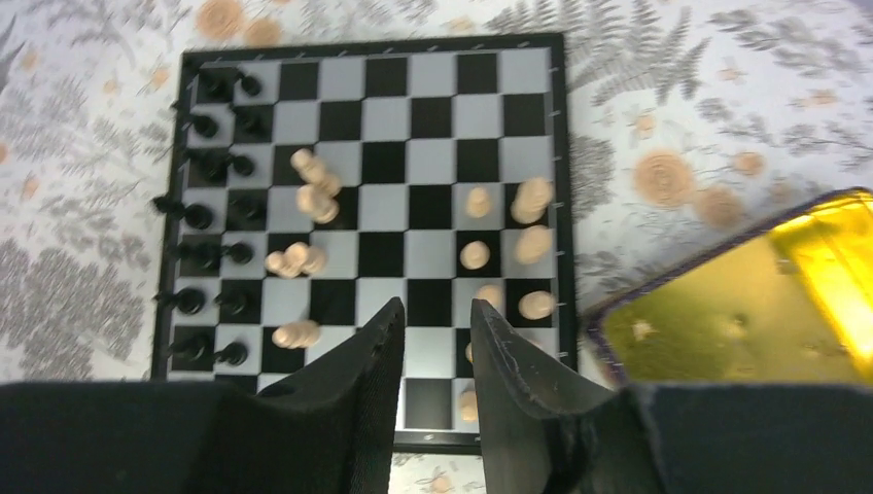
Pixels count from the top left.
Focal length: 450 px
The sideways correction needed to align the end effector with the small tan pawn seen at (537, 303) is 2.4 inches right.
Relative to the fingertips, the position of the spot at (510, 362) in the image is lower.
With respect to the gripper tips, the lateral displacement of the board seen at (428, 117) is 0.3 inches left.
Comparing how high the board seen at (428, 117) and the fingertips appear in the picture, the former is higher.
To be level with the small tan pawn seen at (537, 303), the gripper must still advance 2.7 inches.
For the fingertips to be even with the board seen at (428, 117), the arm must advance 7.3 inches.
